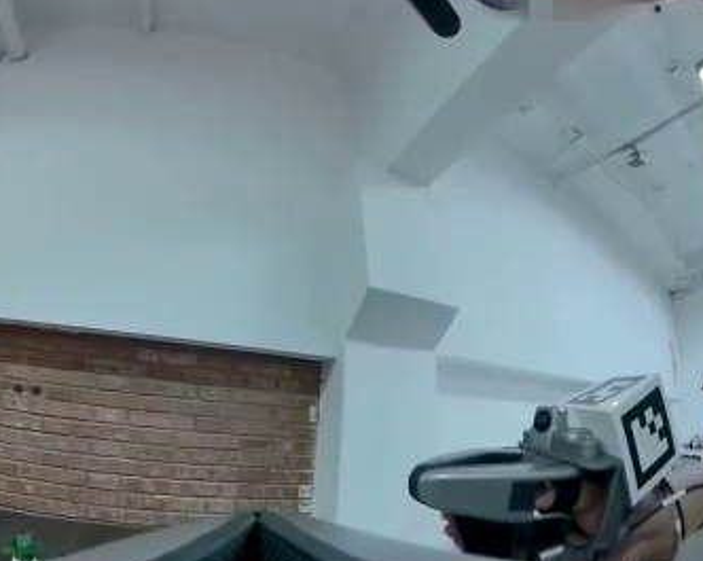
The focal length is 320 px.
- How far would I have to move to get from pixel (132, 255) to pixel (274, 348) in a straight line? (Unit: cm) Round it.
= 59
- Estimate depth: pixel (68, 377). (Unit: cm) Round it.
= 76
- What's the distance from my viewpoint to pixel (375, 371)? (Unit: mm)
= 1143
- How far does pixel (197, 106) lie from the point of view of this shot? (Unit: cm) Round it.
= 129
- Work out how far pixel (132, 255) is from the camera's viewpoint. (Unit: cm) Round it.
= 92
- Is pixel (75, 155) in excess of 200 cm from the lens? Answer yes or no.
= no
